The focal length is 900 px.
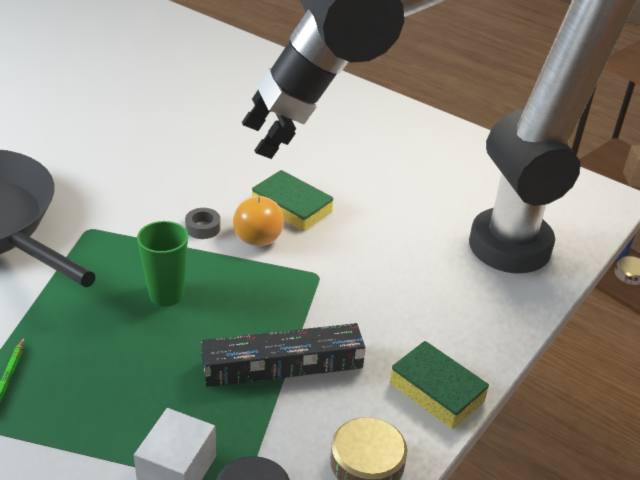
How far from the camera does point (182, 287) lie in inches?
47.50

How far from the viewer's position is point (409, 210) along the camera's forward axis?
1.409 metres

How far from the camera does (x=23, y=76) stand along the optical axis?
165.7 cm

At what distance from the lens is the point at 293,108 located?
1.054 m

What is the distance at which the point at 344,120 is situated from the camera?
1.603 m

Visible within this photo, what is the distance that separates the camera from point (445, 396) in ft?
3.525

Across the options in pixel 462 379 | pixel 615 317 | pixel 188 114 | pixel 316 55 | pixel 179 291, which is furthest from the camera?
pixel 615 317

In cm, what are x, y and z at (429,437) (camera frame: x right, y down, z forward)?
(12.9, 23.3, 106.6)

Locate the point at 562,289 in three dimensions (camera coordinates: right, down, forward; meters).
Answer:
(0.345, 0.070, 1.285)

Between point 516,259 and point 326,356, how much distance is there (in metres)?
0.341

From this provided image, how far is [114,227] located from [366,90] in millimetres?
589

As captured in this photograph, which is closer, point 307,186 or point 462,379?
point 462,379

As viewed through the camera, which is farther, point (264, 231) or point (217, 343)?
point (264, 231)

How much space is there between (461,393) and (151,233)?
17.63 inches

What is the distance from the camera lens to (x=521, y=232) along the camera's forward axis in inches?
50.63

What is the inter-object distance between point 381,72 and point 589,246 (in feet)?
6.520

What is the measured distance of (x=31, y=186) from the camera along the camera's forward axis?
1.379 meters
